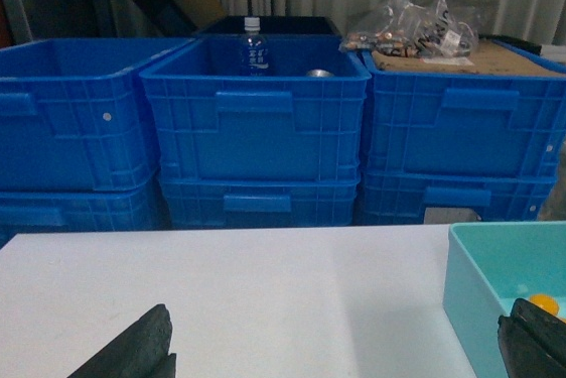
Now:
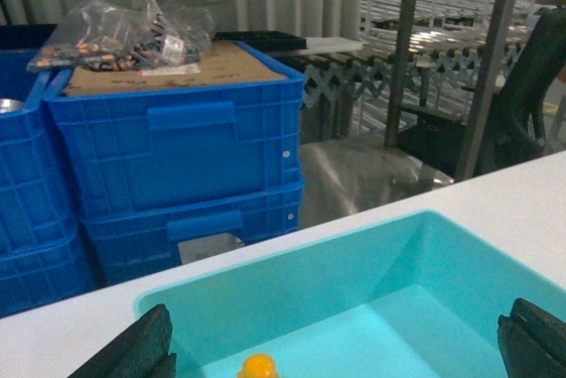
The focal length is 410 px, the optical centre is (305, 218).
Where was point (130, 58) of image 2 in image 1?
[414, 48]
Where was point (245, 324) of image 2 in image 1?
[516, 275]
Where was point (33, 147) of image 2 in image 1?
[361, 105]
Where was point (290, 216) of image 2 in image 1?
[532, 207]
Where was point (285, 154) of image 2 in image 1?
[548, 148]
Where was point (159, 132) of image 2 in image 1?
[446, 109]
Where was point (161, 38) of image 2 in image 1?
[443, 32]
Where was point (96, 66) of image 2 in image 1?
[388, 51]
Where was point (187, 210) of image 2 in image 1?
[446, 180]
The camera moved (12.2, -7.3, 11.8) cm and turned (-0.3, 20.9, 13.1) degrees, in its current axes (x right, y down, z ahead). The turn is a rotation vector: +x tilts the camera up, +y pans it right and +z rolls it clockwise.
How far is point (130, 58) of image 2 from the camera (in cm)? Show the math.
In image 1: (414, 48)
Lens distortion: small
With the camera's turn undone = (414, 48) rotated by (0.3, -20.9, -13.1) degrees = (222, 44)
Shift in x = 222 − 130 = 92 px
Pixels from centre = 222 − 305 = -83 px
Depth = (focal length × move right − pixels from centre × move ahead) ÷ shift = (410 × 12.2 − (-83) × 11.8) ÷ 92 = (5002 − (-979.4)) ÷ 92 = 5981.4 ÷ 92 = 65.0 cm
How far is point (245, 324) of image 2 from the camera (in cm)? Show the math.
In image 1: (516, 275)
Lens distortion: small
With the camera's turn undone = (516, 275) rotated by (0.3, -20.9, -13.1) degrees = (358, 239)
Shift in x = 358 − 245 = 113 px
Pixels from centre = 358 − 305 = 53 px
Depth = (focal length × move right − pixels from centre × move ahead) ÷ shift = (410 × 12.2 − 53 × 11.8) ÷ 113 = (5002 − 625.4) ÷ 113 = 4376.6 ÷ 113 = 38.7 cm
